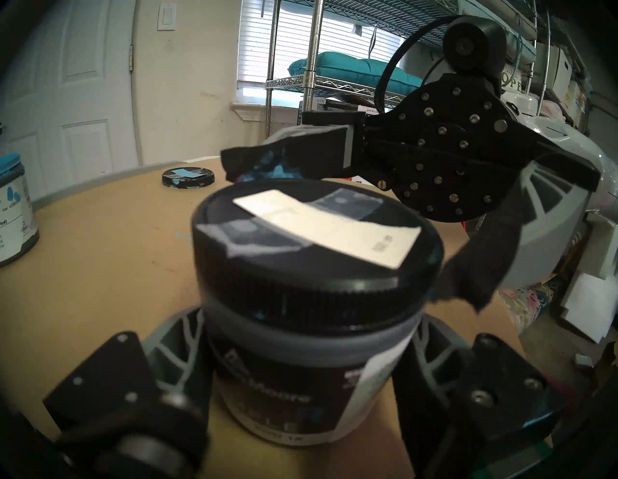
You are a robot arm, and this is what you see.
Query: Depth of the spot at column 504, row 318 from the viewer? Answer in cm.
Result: 15.3 centimetres
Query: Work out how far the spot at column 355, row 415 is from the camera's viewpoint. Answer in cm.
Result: 7.4 centimetres
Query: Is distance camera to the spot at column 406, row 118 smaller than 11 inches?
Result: yes
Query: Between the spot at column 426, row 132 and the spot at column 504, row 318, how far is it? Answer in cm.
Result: 14.6 centimetres
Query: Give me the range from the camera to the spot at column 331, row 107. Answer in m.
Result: 0.671 metres
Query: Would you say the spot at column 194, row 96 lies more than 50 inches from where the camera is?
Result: no
